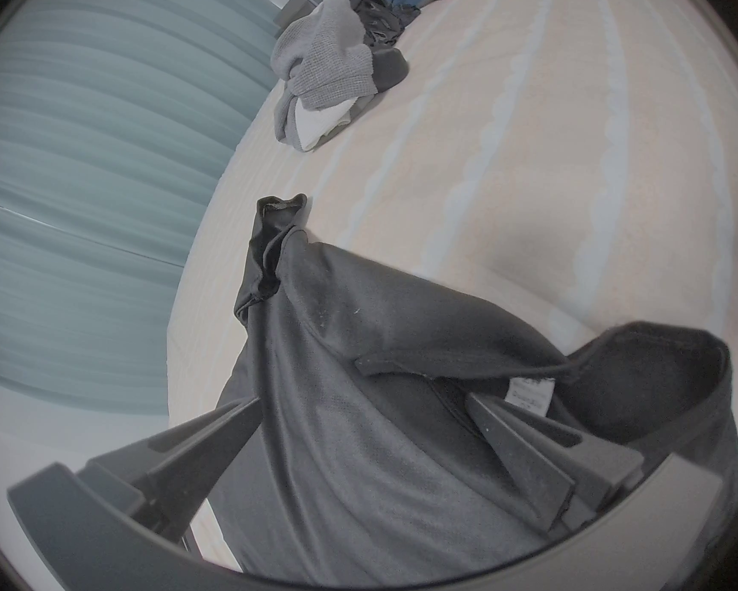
Depth of the surface at [200, 275] from the viewer?
(a) 51.9 centimeters
(b) 144.9 centimeters
(c) 86.8 centimeters
(d) 31.1 centimeters
=> (a) 51.9 centimeters
How much distance separates the camera from the surface at [539, 215]?
(a) 9.1 centimeters
(b) 4.2 centimeters
=> (a) 9.1 centimeters
please estimate depth for the surface at [492, 425]
(a) 3.9 centimeters
(b) 7.1 centimeters
=> (b) 7.1 centimeters
Give an estimate of the distance between the surface at [210, 187] and the surface at [539, 215].
(a) 146.6 centimeters
(b) 99.2 centimeters
(c) 216.7 centimeters
(d) 67.1 centimeters
=> (a) 146.6 centimeters
Find the depth of the surface at [210, 187].
(a) 169.8 centimeters
(b) 35.3 centimeters
(c) 100.6 centimeters
(d) 59.5 centimeters
=> (c) 100.6 centimeters
Checking: how far is the surface at [154, 286] from the surface at [426, 296]?
(a) 166.2 centimeters
(b) 287.0 centimeters
=> (a) 166.2 centimeters
